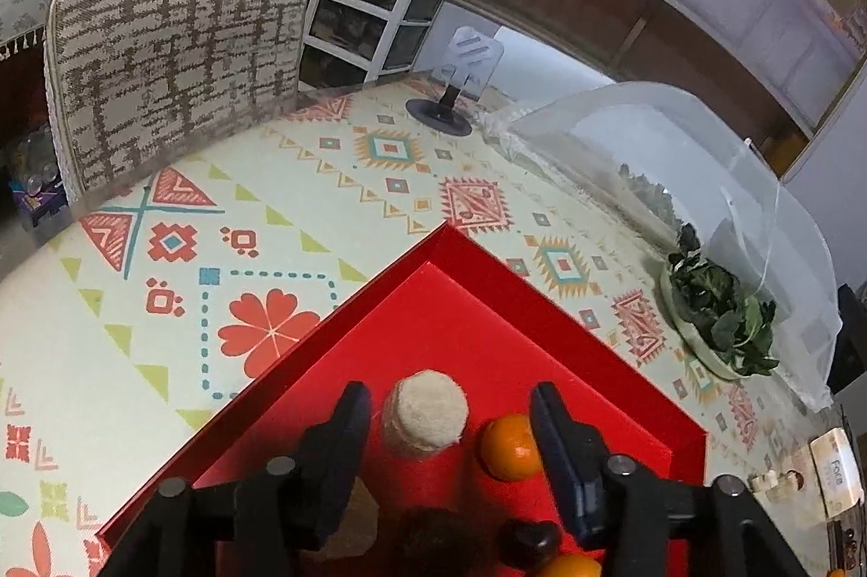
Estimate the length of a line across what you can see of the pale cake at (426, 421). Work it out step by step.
Actual size ≈ 3.3 cm
Edges: (404, 378), (441, 451)
Size in the image = √((441 − 404)² + (451 − 378)²) = 82 px
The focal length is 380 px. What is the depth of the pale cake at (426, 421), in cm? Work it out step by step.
Depth = focal length × actual size / size in the image = 380 × 3.3 / 82 = 15.3 cm
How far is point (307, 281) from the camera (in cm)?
20.0
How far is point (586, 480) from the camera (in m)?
0.07
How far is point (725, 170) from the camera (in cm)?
43.3
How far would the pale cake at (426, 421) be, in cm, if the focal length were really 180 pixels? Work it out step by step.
Depth = focal length × actual size / size in the image = 180 × 3.3 / 82 = 7.2 cm
